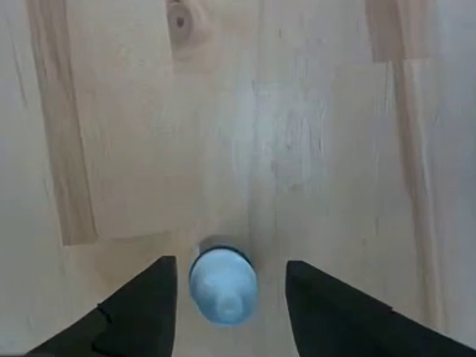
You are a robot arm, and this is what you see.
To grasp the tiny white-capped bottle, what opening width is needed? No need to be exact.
19 mm.
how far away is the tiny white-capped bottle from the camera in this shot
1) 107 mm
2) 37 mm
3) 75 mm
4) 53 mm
1) 107 mm
